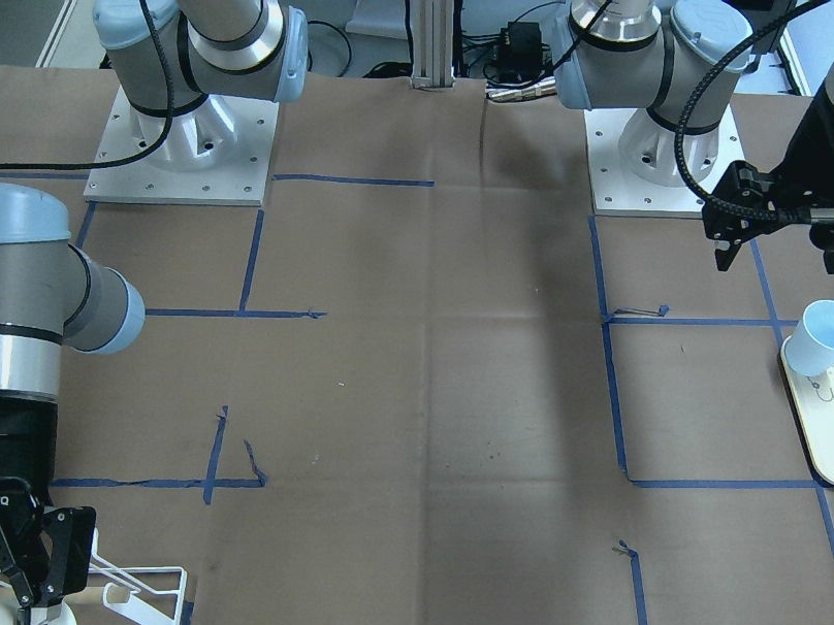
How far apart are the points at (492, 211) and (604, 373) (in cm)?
31.3
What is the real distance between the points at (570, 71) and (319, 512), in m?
0.635
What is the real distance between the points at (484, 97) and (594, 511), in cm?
69.9
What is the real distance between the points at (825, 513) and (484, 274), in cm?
53.3
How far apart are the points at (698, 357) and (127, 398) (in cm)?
73.4
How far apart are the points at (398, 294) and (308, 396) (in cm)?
19.3
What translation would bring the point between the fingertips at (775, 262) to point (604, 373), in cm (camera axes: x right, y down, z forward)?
-8.5, 9.2, 34.1
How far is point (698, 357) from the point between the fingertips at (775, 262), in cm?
36.6
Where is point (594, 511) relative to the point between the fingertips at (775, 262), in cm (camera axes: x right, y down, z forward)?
-11.3, 25.4, 24.8
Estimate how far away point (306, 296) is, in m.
0.984
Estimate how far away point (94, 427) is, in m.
0.870
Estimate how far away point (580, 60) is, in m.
0.923
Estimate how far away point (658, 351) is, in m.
0.961
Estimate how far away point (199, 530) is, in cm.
81.2
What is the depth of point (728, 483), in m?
0.873
